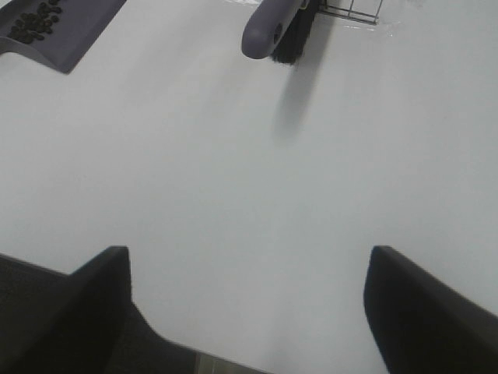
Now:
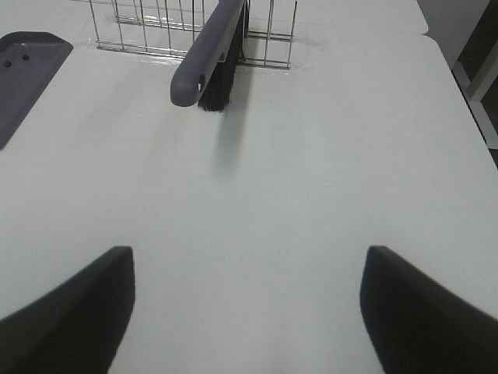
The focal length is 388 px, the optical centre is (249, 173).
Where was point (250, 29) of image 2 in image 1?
out of view
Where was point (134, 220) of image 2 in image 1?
[185, 170]
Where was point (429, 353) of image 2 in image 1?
on the gripper
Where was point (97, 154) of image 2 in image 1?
[158, 94]
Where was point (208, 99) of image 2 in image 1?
[280, 49]
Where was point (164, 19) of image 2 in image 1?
out of view
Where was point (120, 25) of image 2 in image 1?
out of view
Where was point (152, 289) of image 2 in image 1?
[194, 244]
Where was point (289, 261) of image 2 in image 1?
[339, 242]
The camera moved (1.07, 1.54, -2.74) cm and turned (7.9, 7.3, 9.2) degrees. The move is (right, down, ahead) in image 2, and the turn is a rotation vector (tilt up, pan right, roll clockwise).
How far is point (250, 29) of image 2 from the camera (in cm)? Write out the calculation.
Match in image 1: out of view, so can't triangulate
Estimated depth ≈ 66.7 cm
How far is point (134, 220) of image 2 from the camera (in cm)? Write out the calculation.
Match in image 1: (185, 170)
Lens distortion: small
Without the rotation = (185, 170) rotated by (-7.9, -7.3, -9.2) degrees = (137, 239)
Disparity in y = 239 − 220 = 19 px
Pixels from centre = 239 − 173 = 66 px
Depth = (focal length × move down − pixels from centre × move ahead) ÷ disparity = (388 × 1.54 − 66 × (-2.74)) ÷ 19 = (597.52 − (-180.84)) ÷ 19 = 778.36 ÷ 19 = 41.0 cm
